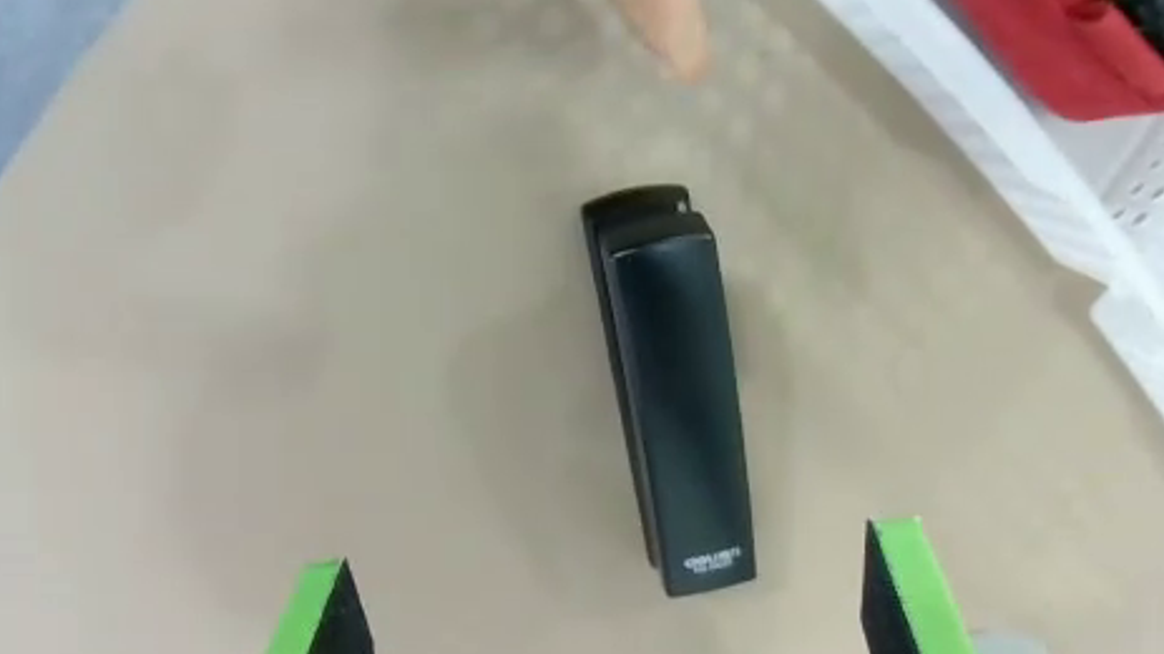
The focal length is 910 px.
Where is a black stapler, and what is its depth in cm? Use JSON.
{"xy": [672, 396], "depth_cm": 23.1}
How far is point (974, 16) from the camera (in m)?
0.234
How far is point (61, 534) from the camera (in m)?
0.291
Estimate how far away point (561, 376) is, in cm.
28.1
